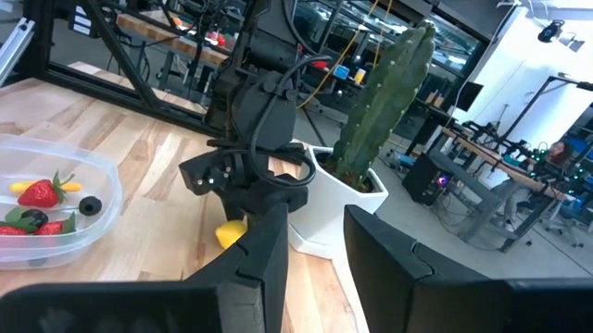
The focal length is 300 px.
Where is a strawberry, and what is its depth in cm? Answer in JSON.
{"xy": [44, 193], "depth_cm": 32.3}
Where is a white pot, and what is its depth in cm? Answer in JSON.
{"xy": [316, 222], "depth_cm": 45.9}
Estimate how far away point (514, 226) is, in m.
3.372
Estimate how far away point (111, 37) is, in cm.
58.2
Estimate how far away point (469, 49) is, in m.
4.716
